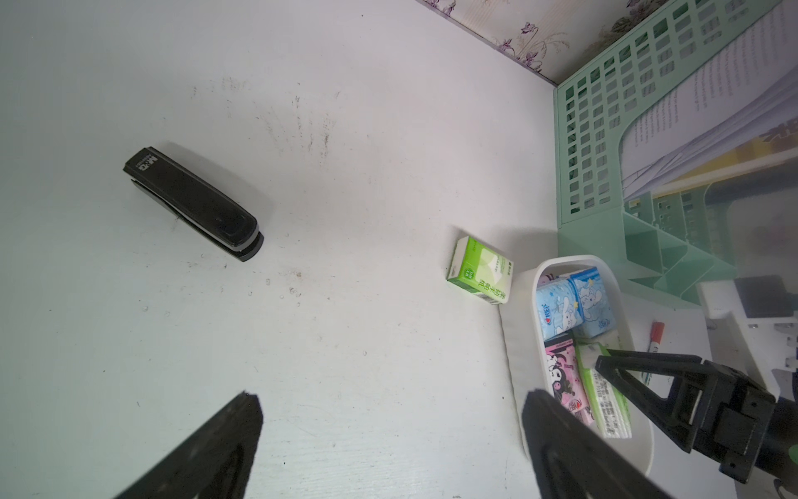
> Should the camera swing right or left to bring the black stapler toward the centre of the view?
Left
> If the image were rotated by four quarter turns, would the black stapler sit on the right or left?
Left
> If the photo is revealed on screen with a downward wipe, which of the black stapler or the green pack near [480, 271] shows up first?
The black stapler
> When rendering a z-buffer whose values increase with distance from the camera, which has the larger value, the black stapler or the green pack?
The green pack
